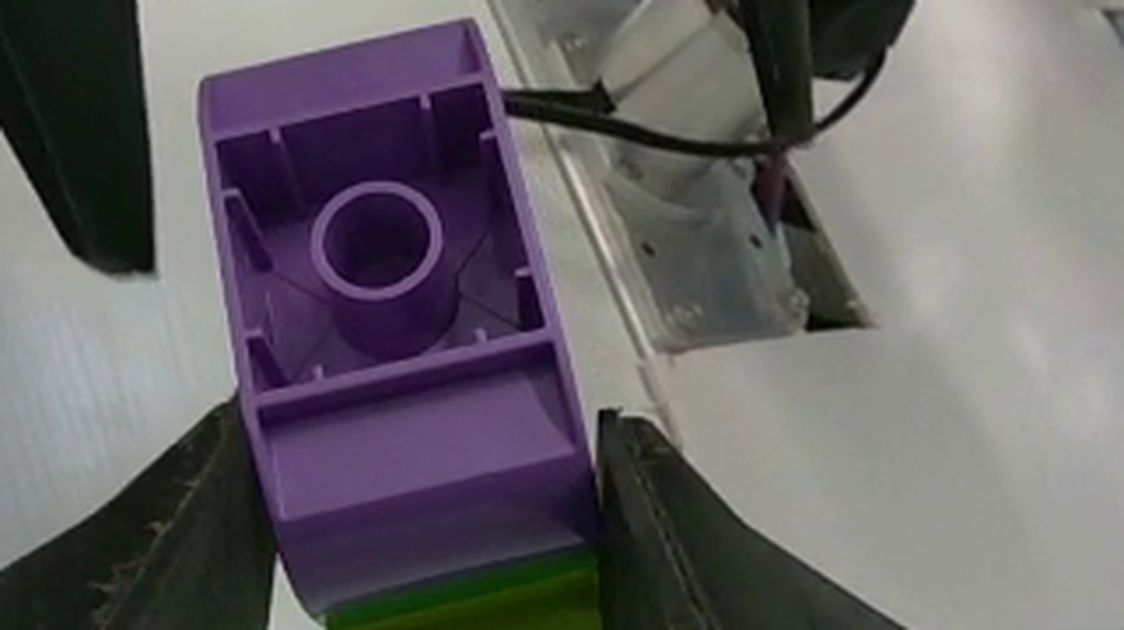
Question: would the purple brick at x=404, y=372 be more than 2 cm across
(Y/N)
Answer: Y

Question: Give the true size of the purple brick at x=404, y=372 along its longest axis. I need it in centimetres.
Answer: 5.7 cm

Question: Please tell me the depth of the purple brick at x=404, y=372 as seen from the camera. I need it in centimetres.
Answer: 13.3 cm

